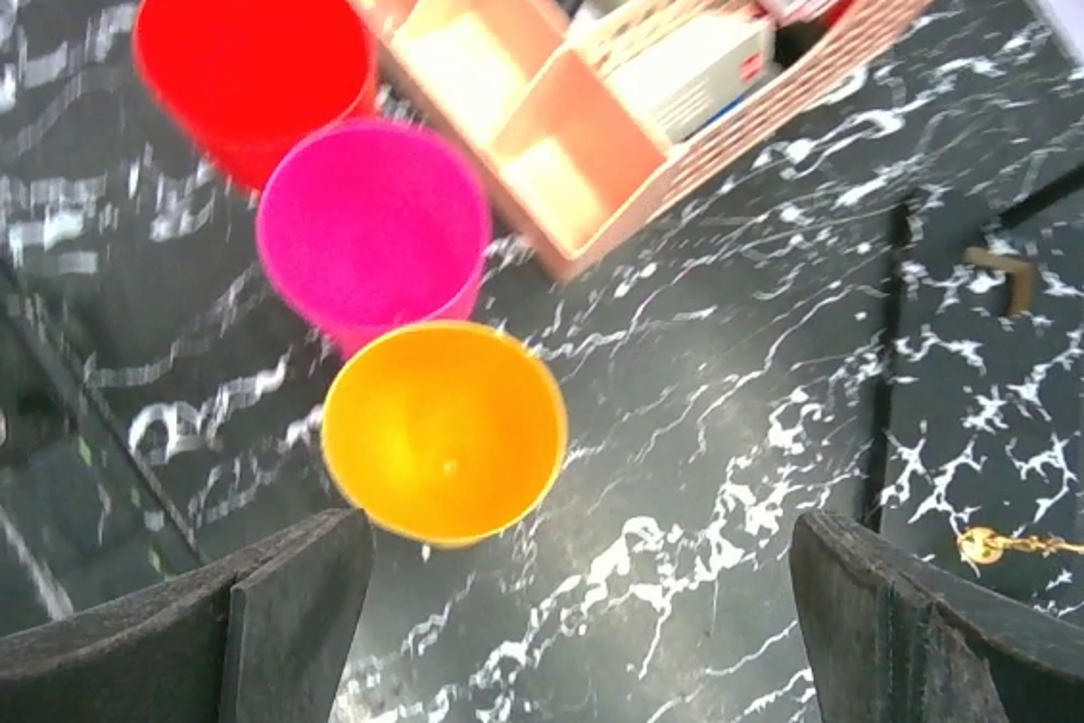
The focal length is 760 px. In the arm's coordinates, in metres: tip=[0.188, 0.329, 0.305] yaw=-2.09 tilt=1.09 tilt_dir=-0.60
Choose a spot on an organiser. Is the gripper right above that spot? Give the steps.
Organiser: at (480, 46)
Going straight down, the gripper lands at: (507, 569)
Offset right in the image ≈ -0.025 m
Offset up in the image ≈ 0.307 m
Image right, in the arm's axes = (cos(yaw), sin(yaw)) = (cos(-2.09), sin(-2.09)) = (-0.496, -0.868)
Image up, in the arm's axes = (-sin(yaw), cos(yaw)) = (0.868, -0.496)
Move = offset right × image right + offset up × image up = -0.025 × (-0.496, -0.868) + 0.307 × (0.868, -0.496) = (0.279, -0.131) m
Target = tip + move = (0.188, 0.329) + (0.279, -0.131) = (0.467, 0.198) m
Distance to move = √(0.279² + (-0.131)²) = 0.308 m
Lined up (within 0.02 m)? 0.308 ≥ 0.02, so no
